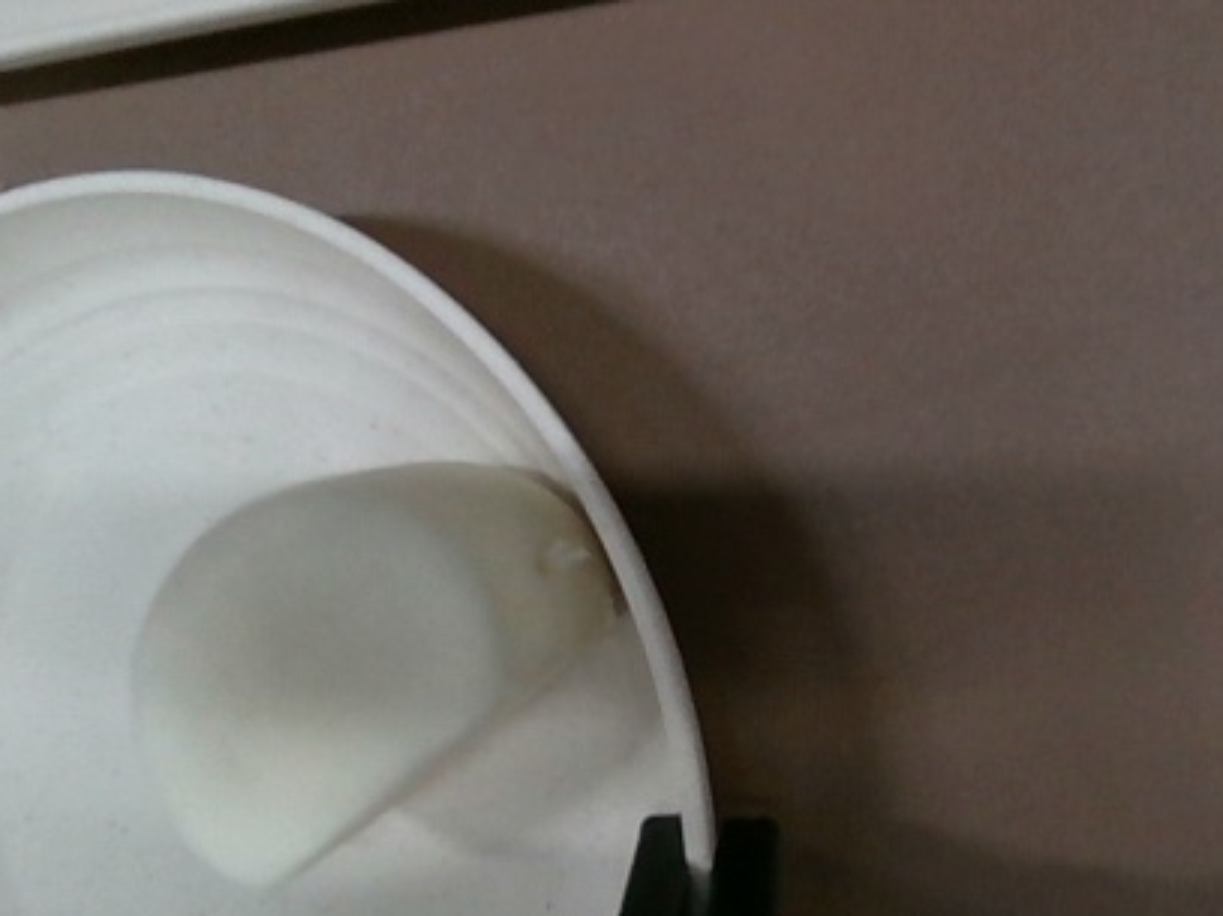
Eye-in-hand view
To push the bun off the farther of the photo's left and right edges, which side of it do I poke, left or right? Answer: left
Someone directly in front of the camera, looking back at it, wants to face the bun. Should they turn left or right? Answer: right
